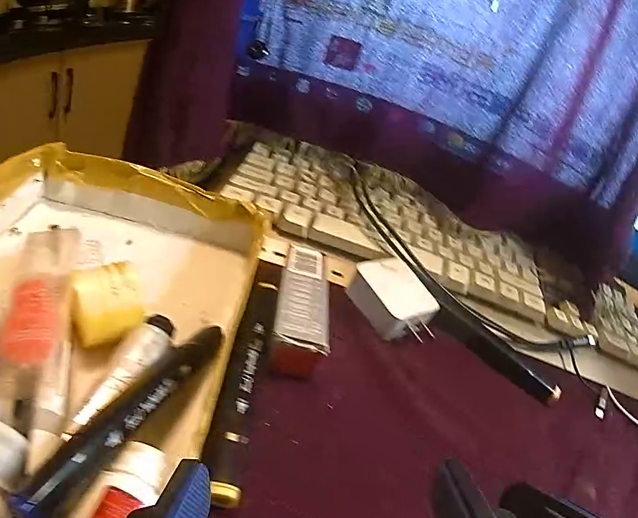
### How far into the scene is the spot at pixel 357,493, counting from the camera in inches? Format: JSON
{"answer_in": 7.0}

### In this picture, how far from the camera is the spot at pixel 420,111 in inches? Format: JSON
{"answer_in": 13.8}

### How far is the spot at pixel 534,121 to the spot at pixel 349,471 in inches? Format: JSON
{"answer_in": 11.9}

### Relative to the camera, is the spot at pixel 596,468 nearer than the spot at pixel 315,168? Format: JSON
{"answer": true}

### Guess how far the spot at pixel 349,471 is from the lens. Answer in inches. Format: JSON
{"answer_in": 7.3}

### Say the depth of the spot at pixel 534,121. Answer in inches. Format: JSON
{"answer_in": 12.7}

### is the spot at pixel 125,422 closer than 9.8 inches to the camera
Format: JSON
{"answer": true}

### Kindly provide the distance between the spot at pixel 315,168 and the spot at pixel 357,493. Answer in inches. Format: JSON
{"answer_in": 10.8}

